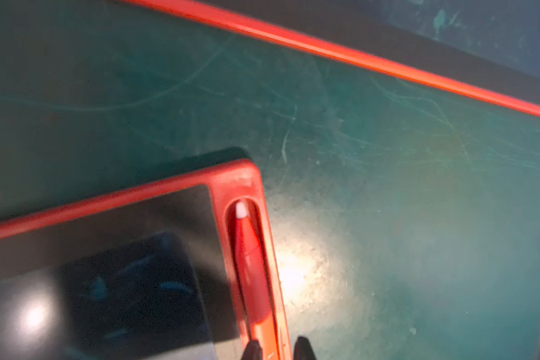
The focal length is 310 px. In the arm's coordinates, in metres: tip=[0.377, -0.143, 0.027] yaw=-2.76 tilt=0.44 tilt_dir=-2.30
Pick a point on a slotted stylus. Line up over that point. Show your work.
Slotted stylus: pixel (250, 265)
Spot straight below the gripper: (267, 323)
Error right in the picture: about -0.005 m
Error up in the picture: about 0.022 m
Picture right, in the arm's axes = (cos(yaw), sin(yaw)) = (cos(-2.76), sin(-2.76)) = (-0.928, -0.372)
Picture up, in the arm's axes = (-sin(yaw), cos(yaw)) = (0.372, -0.928)
Move = error right * picture right + error up * picture up = -0.005 * (-0.928, -0.372) + 0.022 * (0.372, -0.928) = (0.013, -0.019) m
Target = tip + move = (0.377, -0.143) + (0.013, -0.019) = (0.390, -0.162) m
Distance to move = sqrt(0.013^2 + (-0.019)^2) = 0.023 m
Lined up before the move (within 0.02 m)? 0.023 >= 0.02, so no
